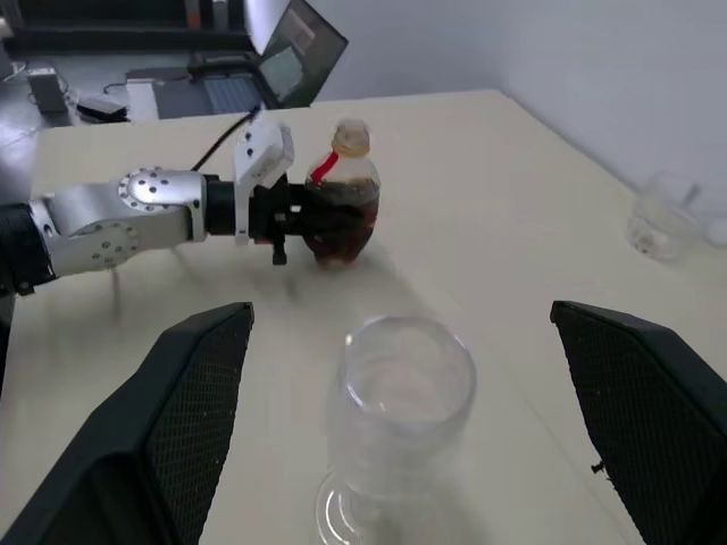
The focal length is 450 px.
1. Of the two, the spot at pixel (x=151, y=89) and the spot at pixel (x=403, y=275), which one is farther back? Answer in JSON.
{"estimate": "spot at pixel (x=151, y=89)"}
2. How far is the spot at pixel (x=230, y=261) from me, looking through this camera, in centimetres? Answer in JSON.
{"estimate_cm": 46.1}
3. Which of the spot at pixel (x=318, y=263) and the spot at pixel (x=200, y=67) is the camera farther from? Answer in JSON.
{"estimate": "spot at pixel (x=200, y=67)"}
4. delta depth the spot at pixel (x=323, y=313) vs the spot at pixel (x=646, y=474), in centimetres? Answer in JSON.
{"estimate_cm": 35.5}
